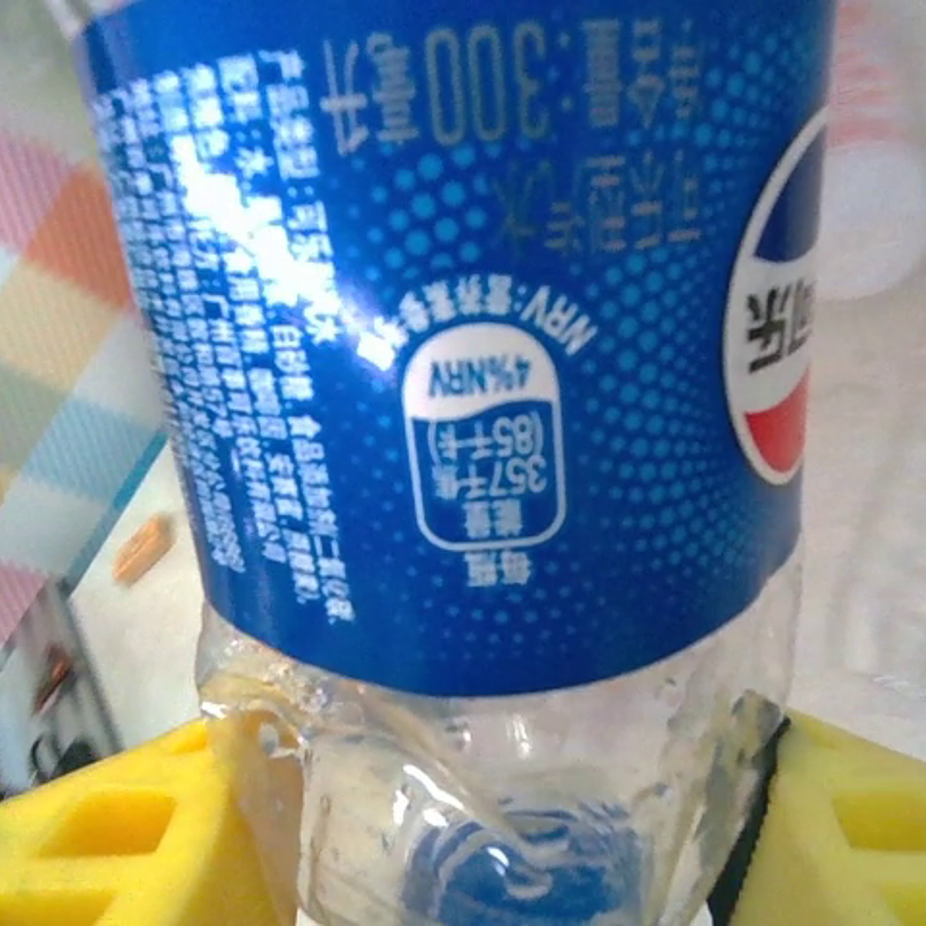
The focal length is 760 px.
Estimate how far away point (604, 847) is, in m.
0.063
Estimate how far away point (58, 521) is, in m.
0.717
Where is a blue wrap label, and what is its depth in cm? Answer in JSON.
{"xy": [473, 278], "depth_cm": 5.3}
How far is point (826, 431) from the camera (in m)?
0.314
